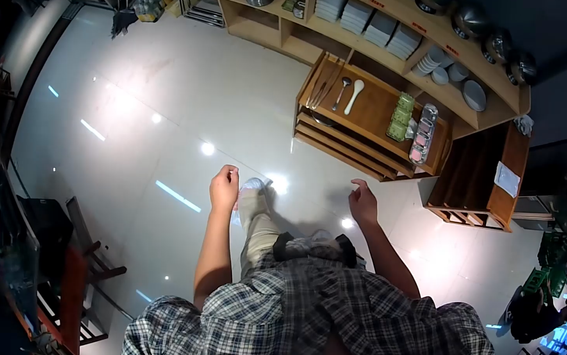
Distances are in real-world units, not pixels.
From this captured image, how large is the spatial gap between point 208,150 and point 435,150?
4.843 ft

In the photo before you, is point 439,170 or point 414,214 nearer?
point 439,170

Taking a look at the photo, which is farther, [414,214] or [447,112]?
[414,214]

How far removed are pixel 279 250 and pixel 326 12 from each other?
119.2cm

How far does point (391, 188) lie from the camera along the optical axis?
5.020ft

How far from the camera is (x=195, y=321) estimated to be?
215 millimetres

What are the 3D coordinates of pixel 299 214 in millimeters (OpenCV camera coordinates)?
(105, 252, 1612)

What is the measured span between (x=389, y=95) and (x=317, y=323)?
34.69 inches

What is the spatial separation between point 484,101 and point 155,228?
3.05 metres

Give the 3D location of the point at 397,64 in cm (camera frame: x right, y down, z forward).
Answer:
(61.9, -61.0, 108.9)

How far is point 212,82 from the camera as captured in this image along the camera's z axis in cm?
160.6

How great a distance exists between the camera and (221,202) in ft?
1.72

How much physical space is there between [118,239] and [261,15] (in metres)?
2.02

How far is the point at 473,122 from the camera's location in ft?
3.63

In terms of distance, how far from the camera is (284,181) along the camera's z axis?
5.883 feet

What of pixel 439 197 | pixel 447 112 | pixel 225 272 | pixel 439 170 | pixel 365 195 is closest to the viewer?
pixel 225 272

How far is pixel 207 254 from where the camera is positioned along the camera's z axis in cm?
47.0

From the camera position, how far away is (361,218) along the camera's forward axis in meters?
0.56

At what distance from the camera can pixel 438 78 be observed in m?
1.05

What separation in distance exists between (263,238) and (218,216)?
0.21m

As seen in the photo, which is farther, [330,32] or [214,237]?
[330,32]

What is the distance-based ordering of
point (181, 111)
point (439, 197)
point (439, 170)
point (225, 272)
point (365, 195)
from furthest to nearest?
1. point (181, 111)
2. point (439, 197)
3. point (439, 170)
4. point (365, 195)
5. point (225, 272)

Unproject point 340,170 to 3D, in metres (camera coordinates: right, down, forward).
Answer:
(0.426, -0.049, 1.747)
